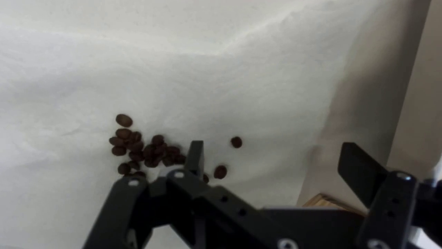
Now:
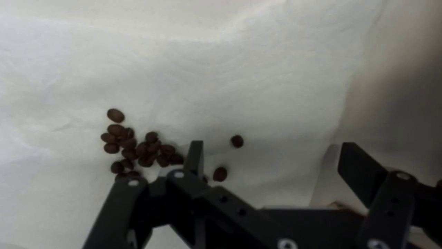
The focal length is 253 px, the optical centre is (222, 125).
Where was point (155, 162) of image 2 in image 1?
[161, 163]
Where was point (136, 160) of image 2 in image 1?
[142, 161]
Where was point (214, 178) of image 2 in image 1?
[214, 176]
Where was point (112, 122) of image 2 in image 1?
[120, 126]
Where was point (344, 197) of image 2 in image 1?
[330, 189]
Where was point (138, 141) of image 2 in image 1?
[145, 144]
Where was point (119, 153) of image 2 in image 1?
[126, 155]
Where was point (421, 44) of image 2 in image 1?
[392, 59]
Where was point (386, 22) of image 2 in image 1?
[364, 40]
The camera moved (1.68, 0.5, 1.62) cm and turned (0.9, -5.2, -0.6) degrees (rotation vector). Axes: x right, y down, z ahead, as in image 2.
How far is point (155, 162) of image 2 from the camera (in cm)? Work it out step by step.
Match in image 1: (161, 163)
Lens distortion: small
Corrected for the turn = (161, 163) rotated by (-0.9, 5.2, 0.6) degrees = (184, 166)
Shift in x = 184 - 155 = 29 px
Pixels from centre = 184 - 222 = -38 px
Depth = (focal length · move right - pixels from centre · move ahead) / shift = (253 · 1.68 - (-38) · 1.62) / 29 = (425.04 - (-61.56)) / 29 = 486.6 / 29 = 16.8 cm
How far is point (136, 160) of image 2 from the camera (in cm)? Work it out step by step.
Match in image 1: (142, 161)
Lens distortion: small
Corrected for the turn = (142, 161) rotated by (-0.9, 5.2, 0.6) degrees = (166, 163)
Shift in x = 166 - 136 = 30 px
Pixels from centre = 166 - 222 = -56 px
Depth = (focal length · move right - pixels from centre · move ahead) / shift = (253 · 1.68 - (-56) · 1.62) / 30 = (425.04 - (-90.72)) / 30 = 515.76 / 30 = 17.2 cm
